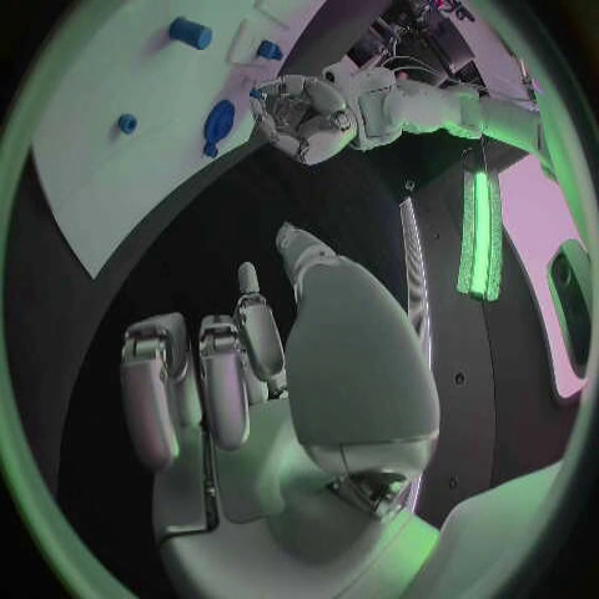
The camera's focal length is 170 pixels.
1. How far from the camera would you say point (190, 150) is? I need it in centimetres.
It's roughly 18.6cm from the lens.
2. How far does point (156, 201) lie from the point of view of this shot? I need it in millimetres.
Maybe 182mm.
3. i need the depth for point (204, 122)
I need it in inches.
It's about 6.7in away.
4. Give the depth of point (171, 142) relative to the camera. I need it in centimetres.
14.1cm or so.
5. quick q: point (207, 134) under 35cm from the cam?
Yes
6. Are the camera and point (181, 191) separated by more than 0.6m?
No
